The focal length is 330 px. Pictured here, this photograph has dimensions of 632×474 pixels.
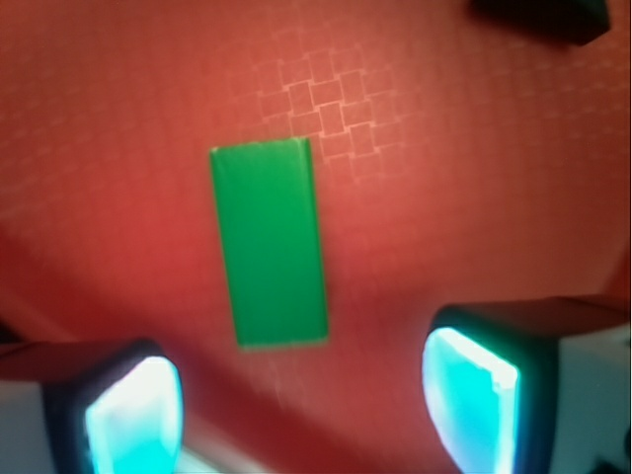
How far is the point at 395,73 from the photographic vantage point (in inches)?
4.30

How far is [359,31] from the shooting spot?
108 millimetres

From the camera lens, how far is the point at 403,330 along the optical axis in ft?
0.390

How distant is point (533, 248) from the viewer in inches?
4.52

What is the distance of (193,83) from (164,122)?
17 mm

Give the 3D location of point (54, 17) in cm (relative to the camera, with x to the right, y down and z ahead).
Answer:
(-9.3, -8.5, 10.9)

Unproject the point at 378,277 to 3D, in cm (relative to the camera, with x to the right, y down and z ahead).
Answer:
(2.8, 1.3, 11.7)

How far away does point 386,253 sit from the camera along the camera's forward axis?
116 millimetres

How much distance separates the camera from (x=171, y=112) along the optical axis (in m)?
0.113

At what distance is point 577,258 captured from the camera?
11.5 cm

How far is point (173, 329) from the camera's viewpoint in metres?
0.121

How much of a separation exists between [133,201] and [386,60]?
0.102 metres

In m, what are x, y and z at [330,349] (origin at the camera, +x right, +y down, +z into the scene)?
(0.011, 0.040, 0.120)

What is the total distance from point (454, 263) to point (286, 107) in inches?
3.19

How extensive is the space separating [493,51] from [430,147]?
41 mm

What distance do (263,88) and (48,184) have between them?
0.088 meters

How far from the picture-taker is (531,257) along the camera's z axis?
4.53 inches

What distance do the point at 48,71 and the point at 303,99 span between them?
3.80 inches
